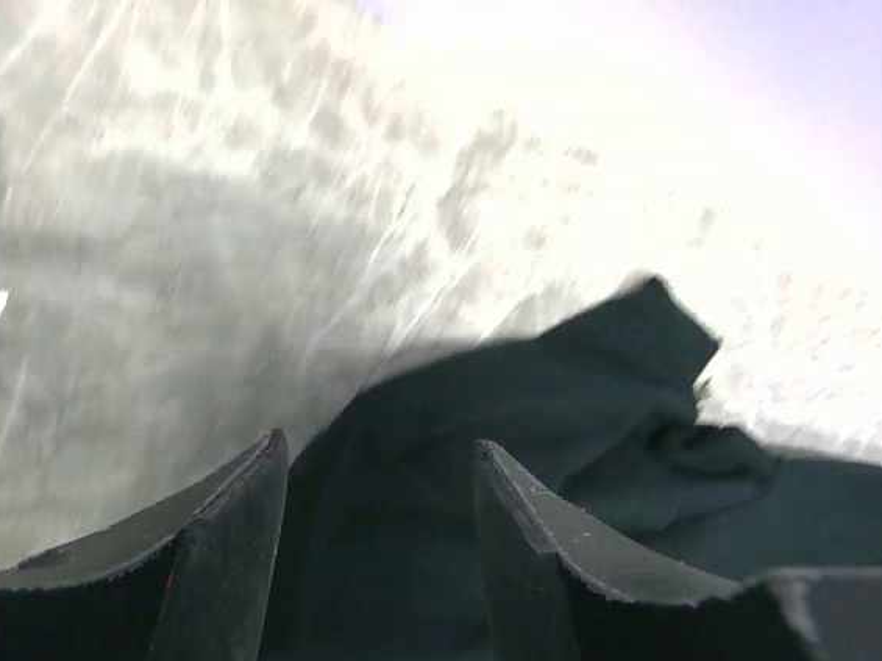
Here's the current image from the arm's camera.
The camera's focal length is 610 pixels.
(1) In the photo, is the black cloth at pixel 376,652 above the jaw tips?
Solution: no
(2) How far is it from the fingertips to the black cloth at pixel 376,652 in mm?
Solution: 94
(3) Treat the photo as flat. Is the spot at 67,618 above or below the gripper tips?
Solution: below
